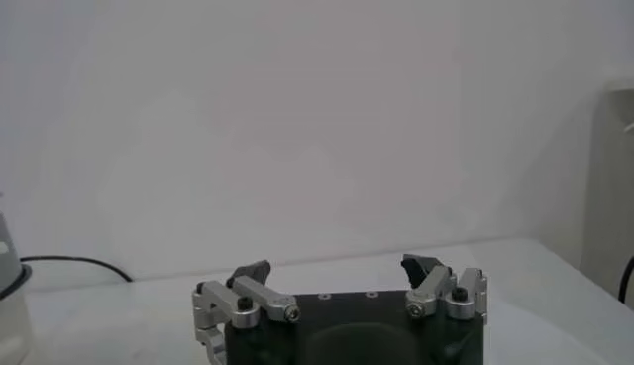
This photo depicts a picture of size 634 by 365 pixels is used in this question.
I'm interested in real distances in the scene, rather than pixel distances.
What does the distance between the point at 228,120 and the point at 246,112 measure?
33 mm

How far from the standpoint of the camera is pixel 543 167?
504mm

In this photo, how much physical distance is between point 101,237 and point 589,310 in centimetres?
74.2

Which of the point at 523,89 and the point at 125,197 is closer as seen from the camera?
the point at 523,89

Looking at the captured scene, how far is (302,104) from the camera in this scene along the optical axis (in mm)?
510

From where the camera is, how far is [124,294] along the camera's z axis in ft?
1.864

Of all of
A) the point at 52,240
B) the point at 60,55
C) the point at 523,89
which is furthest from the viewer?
the point at 52,240

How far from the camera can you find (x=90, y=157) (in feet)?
1.878

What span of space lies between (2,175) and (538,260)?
91.9 cm

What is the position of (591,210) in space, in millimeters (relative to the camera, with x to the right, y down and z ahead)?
(431, 35, 511)

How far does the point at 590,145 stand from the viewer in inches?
19.21

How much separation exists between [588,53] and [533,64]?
0.241 feet

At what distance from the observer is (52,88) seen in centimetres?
54.6

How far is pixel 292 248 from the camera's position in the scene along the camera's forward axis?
57.6 cm

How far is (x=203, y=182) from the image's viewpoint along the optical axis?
0.563 metres

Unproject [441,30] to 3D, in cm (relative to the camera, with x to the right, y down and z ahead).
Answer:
(17.4, -22.6, 46.4)

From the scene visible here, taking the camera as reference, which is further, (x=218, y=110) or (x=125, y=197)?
(x=125, y=197)

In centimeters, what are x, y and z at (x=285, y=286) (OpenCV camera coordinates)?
(-5.2, 14.9, 50.2)

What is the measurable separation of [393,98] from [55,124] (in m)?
0.575

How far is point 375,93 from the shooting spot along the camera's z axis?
495 mm

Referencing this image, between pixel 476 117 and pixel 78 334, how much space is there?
0.659 meters

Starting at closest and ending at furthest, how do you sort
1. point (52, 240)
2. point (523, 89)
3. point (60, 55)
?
point (523, 89) < point (60, 55) < point (52, 240)

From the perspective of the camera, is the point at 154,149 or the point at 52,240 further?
the point at 52,240
